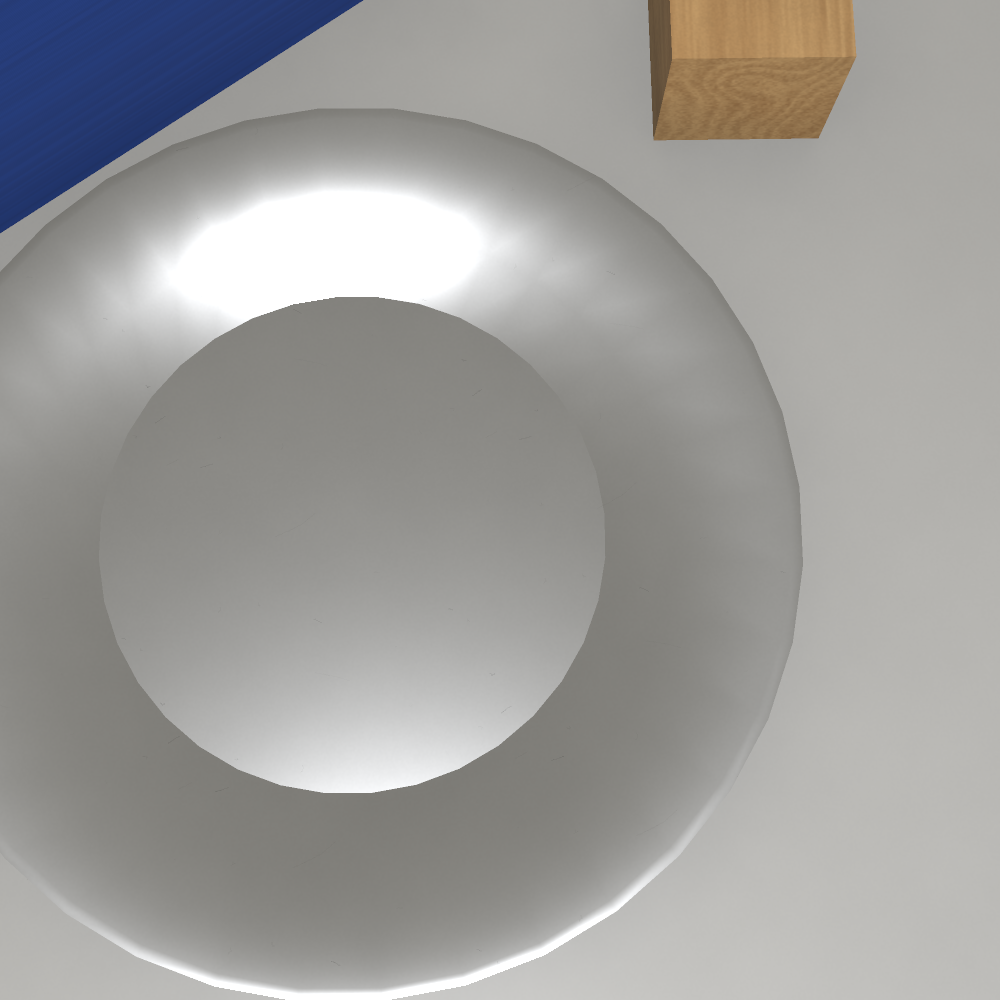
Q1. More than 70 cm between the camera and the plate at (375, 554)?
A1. no

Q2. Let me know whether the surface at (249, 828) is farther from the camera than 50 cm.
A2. no

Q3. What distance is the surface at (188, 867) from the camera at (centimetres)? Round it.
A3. 38

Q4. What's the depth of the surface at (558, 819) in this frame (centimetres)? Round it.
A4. 38

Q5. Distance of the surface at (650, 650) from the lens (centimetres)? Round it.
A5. 39

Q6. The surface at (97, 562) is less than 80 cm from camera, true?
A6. yes

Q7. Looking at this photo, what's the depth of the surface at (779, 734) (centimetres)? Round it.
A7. 40

